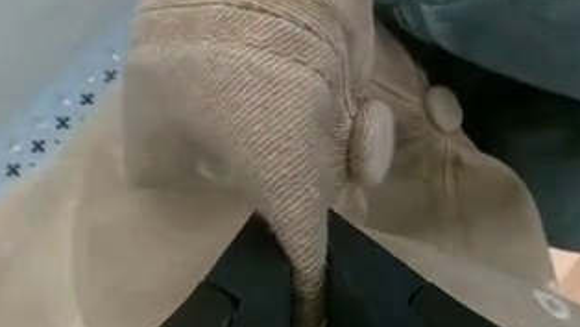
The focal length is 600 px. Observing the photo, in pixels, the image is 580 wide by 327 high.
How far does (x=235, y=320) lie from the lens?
0.217ft

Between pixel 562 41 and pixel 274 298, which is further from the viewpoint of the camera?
pixel 562 41

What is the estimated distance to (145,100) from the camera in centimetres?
10.3

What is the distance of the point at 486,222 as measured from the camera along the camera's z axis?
0.190m

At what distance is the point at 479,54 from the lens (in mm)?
173

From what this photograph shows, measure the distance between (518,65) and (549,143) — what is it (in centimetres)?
4.5

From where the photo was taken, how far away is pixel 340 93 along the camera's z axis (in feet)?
0.343

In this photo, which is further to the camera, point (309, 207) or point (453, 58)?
point (453, 58)

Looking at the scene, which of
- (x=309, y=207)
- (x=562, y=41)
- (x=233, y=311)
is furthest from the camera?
(x=562, y=41)

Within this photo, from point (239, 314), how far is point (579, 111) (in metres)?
0.158

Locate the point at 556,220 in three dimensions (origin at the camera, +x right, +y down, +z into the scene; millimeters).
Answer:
(91, 19, 216)

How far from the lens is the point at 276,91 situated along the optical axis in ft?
0.309

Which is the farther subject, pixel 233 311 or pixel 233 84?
pixel 233 84

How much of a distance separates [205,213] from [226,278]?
33 millimetres

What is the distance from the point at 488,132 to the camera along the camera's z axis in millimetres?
210

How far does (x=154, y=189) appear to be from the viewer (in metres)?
0.119

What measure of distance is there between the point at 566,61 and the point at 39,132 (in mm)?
221

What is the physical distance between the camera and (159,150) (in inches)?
4.28

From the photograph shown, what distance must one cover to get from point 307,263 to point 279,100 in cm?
2.5

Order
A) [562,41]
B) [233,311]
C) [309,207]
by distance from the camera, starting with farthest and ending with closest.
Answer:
1. [562,41]
2. [309,207]
3. [233,311]

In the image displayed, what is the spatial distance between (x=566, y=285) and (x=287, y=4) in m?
0.388

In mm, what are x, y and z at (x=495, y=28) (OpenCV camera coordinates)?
(57, -38, 171)

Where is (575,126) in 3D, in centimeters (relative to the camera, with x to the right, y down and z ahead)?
(8.9, -1.2, 19.5)
